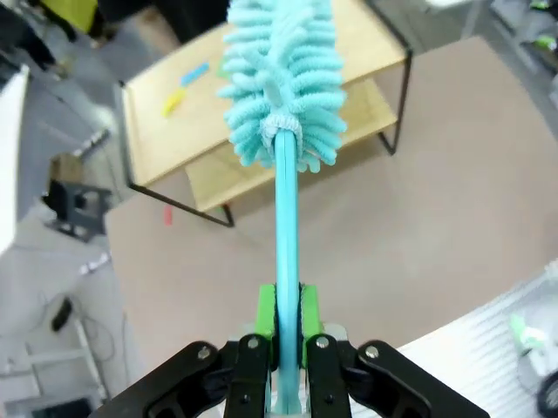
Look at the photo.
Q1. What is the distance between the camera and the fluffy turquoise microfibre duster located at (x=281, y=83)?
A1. 0.4ft

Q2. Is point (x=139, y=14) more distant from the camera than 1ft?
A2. yes

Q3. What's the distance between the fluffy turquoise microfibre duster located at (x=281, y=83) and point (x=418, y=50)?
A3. 6.3ft

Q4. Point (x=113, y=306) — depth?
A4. 5.8ft

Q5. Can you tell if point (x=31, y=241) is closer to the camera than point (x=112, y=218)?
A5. no

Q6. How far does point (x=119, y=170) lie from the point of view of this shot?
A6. 6.5ft

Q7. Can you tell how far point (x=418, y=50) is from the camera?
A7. 5.2ft

